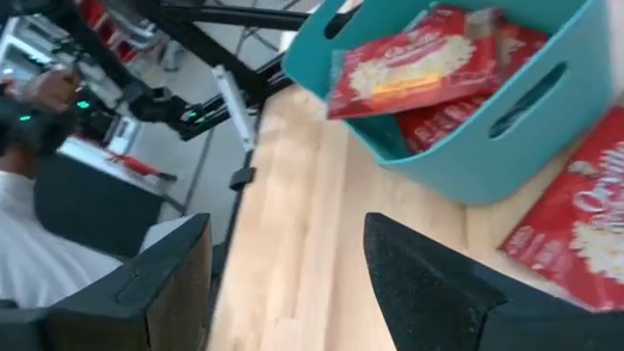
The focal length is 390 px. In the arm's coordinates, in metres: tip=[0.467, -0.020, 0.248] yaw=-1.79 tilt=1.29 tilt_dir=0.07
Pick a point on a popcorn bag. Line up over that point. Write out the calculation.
Popcorn bag: pixel (573, 241)
Spot straight below the gripper: below the image
Offset right in the image ≈ 0.054 m
Offset up in the image ≈ 0.080 m
Image right, in the arm's axes = (cos(yaw), sin(yaw)) = (cos(-1.79), sin(-1.79)) = (-0.217, -0.976)
Image up, in the arm's axes = (-sin(yaw), cos(yaw)) = (0.976, -0.217)
Move = offset right × image right + offset up × image up = 0.054 × (-0.217, -0.976) + 0.080 × (0.976, -0.217) = (0.066, -0.070) m
Target = tip + move = (0.467, -0.020) + (0.066, -0.070) = (0.533, -0.090) m
Distance to move = √(0.066² + (-0.070)²) = 0.096 m
Lined up before moving (within 0.02 m)? 0.096 ≥ 0.02, so no
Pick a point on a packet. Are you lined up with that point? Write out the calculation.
Packet: pixel (430, 65)
Spot straight below the gripper: below the image
Offset right in the image ≈ 0.042 m
Offset up in the image ≈ 0.252 m
Image right, in the arm's axes = (cos(yaw), sin(yaw)) = (cos(-1.79), sin(-1.79)) = (-0.217, -0.976)
Image up, in the arm's axes = (-sin(yaw), cos(yaw)) = (0.976, -0.217)
Move = offset right × image right + offset up × image up = 0.042 × (-0.217, -0.976) + 0.252 × (0.976, -0.217) = (0.237, -0.096) m
Target = tip + move = (0.467, -0.020) + (0.237, -0.096) = (0.704, -0.116) m
Distance to move = √(0.237² + (-0.096)²) = 0.256 m
Lined up (within 0.02 m)? 0.256 ≥ 0.02, so no
